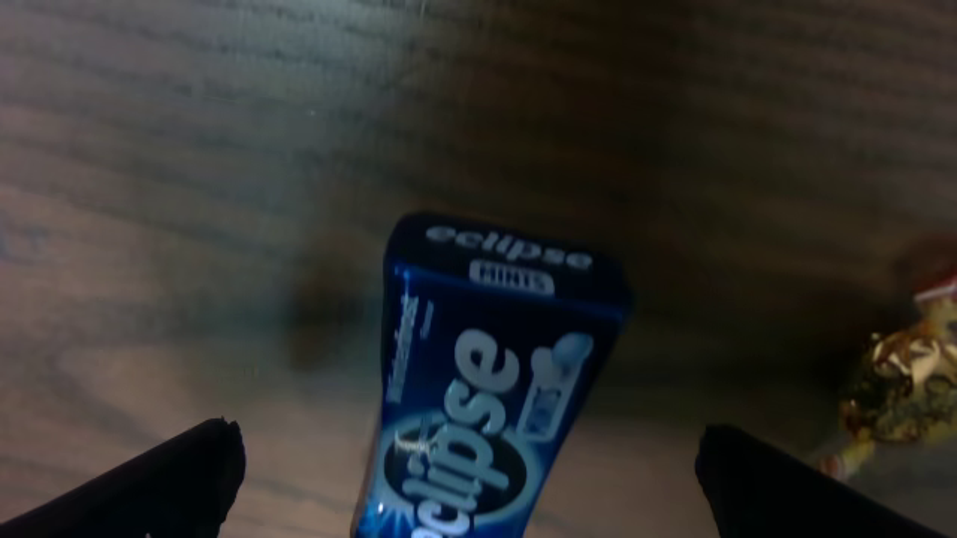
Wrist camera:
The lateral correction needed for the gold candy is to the right.
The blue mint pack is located 0.022 metres from the end effector's fingertips.
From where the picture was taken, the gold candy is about 0.086 metres away.
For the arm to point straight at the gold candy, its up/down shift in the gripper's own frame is 0.016 metres up.
